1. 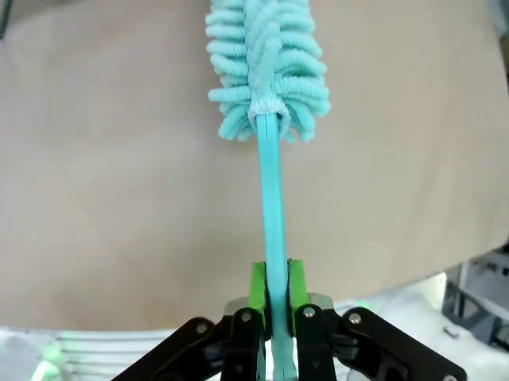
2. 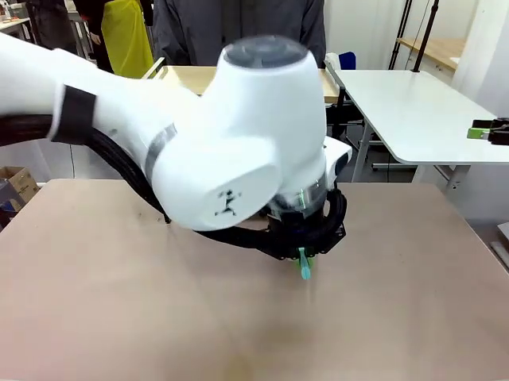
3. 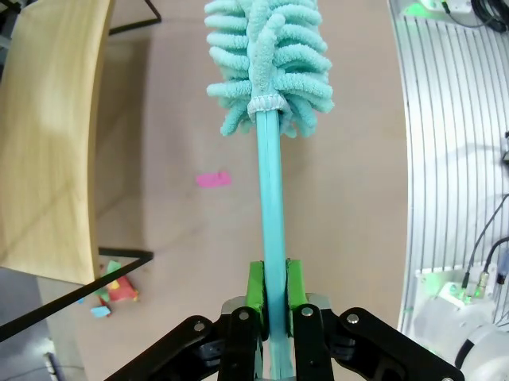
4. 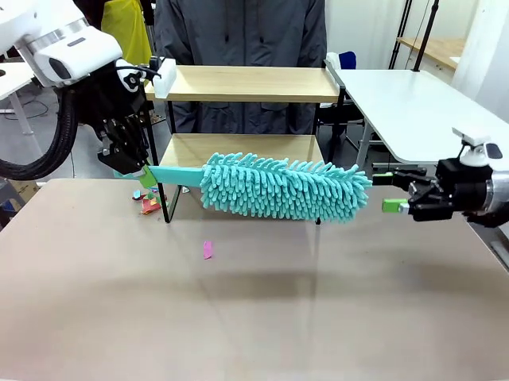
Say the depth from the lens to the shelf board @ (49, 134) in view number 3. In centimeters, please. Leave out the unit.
26.8

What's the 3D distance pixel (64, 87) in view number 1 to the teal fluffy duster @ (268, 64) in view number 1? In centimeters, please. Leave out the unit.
27.0

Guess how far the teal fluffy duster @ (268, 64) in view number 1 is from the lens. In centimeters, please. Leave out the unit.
11.2

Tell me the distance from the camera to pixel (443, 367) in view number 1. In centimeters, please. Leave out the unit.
6.5

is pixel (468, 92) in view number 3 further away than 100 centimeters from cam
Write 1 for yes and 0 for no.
0

